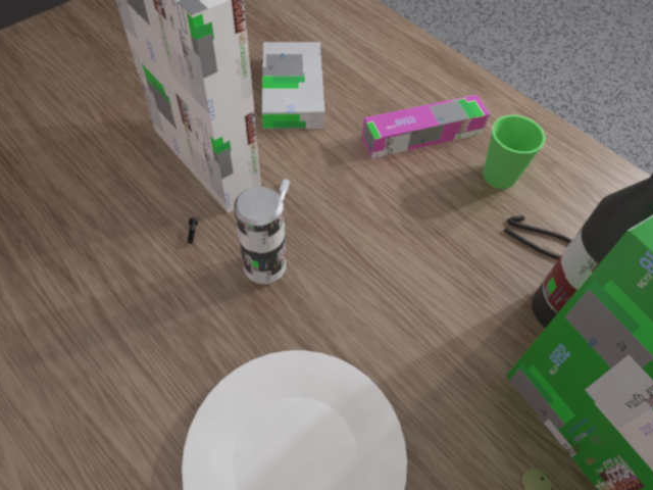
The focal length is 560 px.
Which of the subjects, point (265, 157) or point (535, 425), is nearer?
point (535, 425)

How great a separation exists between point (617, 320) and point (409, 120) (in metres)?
0.449

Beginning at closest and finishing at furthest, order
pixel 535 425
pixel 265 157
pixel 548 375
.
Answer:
pixel 548 375 → pixel 535 425 → pixel 265 157

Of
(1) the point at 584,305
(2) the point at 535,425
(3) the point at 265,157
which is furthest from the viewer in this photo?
(3) the point at 265,157

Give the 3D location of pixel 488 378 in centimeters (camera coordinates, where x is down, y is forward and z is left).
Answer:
(15.3, 64.8, -18.6)

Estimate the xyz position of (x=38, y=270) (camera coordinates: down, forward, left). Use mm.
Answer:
(31, 705, 359)

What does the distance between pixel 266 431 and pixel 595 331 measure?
1.121ft

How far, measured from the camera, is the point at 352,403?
0.615 m

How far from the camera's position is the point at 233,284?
70.3cm

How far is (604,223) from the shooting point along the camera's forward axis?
53.7 cm

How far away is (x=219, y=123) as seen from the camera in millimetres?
633

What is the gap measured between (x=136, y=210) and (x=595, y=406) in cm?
59.4

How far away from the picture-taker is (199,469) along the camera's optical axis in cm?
56.8

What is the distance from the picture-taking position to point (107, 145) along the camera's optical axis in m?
0.823

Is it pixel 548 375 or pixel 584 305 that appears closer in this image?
pixel 584 305

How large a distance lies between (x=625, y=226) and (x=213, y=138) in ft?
1.438

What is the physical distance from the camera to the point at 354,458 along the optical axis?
0.589 metres

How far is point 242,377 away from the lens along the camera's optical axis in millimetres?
621

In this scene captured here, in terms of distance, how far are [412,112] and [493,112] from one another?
0.154 meters

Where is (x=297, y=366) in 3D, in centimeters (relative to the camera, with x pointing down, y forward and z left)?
(13.7, 63.2, 3.3)

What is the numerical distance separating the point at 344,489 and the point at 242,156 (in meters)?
0.399

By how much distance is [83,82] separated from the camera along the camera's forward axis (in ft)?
2.936
